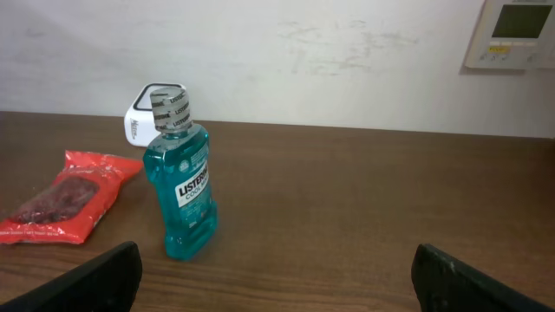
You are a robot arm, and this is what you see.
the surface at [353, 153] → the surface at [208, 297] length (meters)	0.360
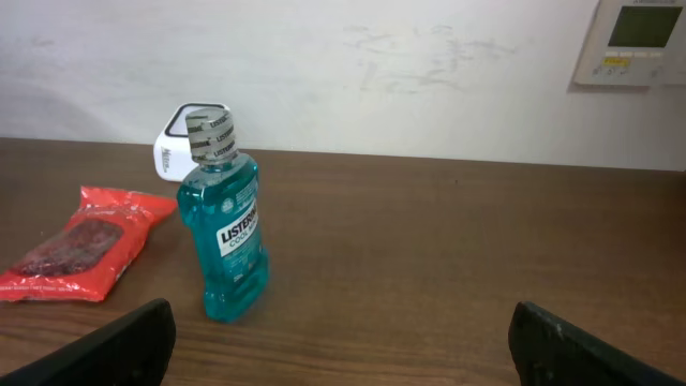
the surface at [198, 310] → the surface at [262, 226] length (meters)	0.138
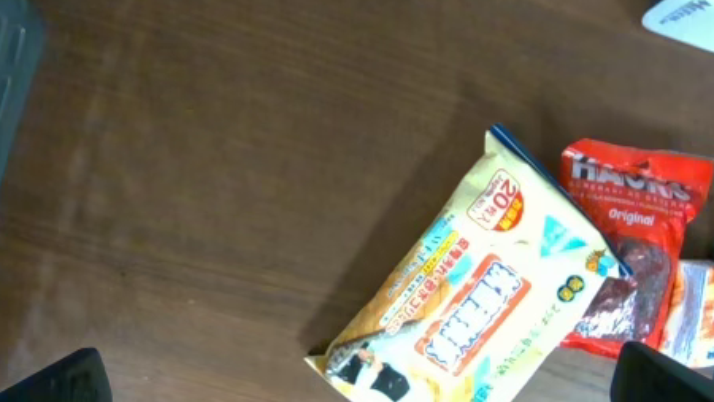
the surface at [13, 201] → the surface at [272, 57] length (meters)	0.208
